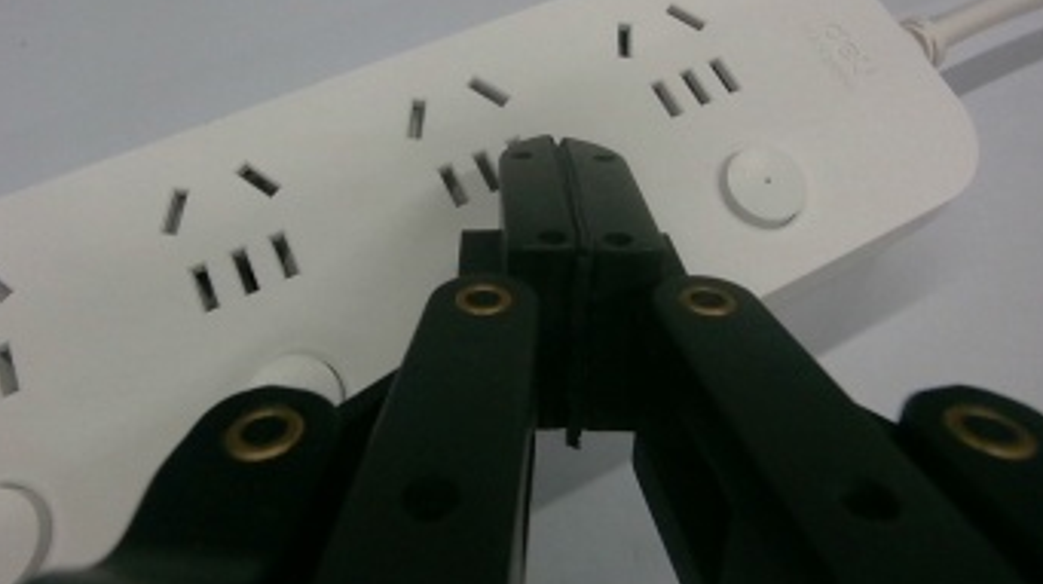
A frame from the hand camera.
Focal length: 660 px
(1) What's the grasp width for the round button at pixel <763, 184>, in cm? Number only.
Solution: 1.4
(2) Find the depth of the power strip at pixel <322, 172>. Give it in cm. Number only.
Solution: 10.9
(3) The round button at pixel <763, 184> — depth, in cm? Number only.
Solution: 11.1
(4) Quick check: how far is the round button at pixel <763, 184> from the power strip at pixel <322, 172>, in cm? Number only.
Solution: 7.3
